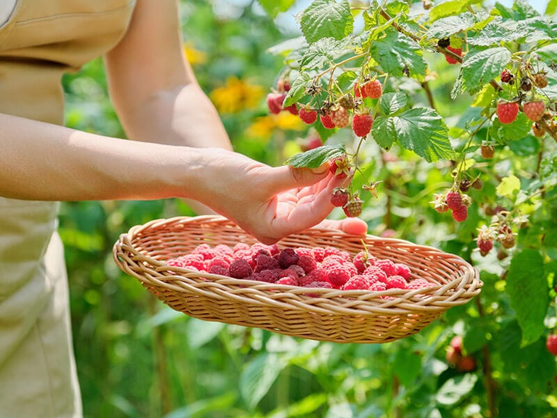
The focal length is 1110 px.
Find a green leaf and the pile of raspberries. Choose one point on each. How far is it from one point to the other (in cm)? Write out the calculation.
Green leaf: pixel (528, 293), depth ≈ 110.4 cm
Pile of raspberries: pixel (300, 267), depth ≈ 104.5 cm
Difference in the image plane ≈ 23.0 cm
Depth difference = 110.4 − 104.5 = 5.9 cm
Total distance = √(difference in the image plane² + depth difference²) = √(23.0² + 5.9²) = 23.7 cm
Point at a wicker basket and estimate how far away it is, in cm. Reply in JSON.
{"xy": [294, 299], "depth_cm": 93.6}
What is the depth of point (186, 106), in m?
1.249
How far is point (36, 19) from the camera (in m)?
1.062
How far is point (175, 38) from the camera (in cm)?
128.0
